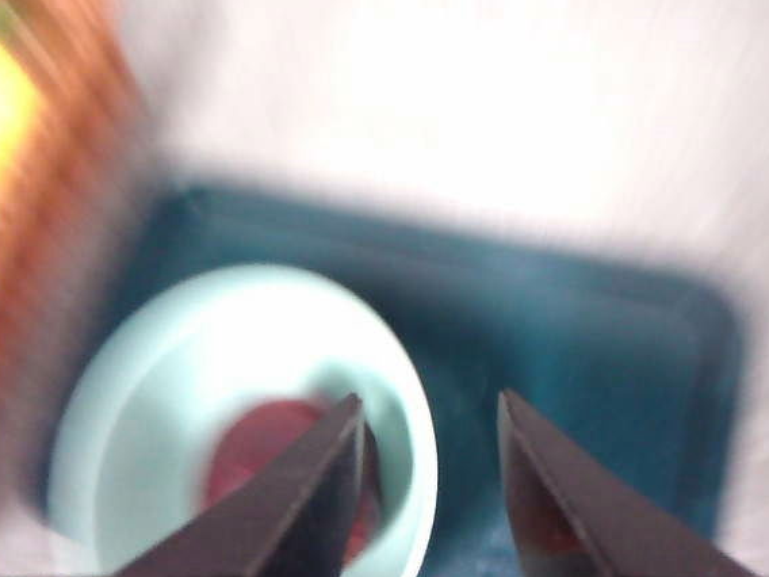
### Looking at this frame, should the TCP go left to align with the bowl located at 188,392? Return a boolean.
True

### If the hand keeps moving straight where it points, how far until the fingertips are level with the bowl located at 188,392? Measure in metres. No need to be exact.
~0.09 m

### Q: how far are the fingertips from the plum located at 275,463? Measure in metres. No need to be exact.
~0.04 m

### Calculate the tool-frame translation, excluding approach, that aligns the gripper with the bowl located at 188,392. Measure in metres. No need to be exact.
0.09 m left, 0.05 m down

